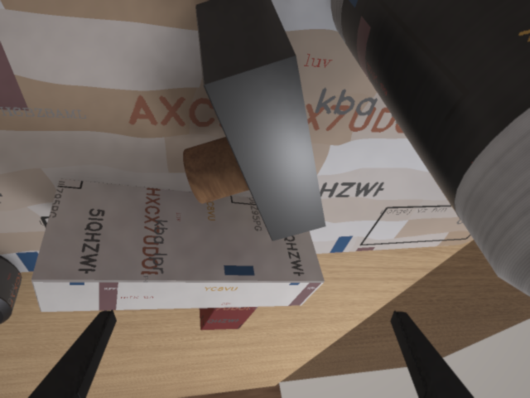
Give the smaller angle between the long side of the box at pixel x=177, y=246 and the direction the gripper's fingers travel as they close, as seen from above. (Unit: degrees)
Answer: 19°.
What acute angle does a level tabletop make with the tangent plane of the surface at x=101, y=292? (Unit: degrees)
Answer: 0°.
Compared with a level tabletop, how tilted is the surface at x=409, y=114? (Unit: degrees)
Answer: 90°.
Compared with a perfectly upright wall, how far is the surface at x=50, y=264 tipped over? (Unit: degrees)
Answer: 0°.
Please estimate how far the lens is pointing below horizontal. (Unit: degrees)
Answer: 38°.
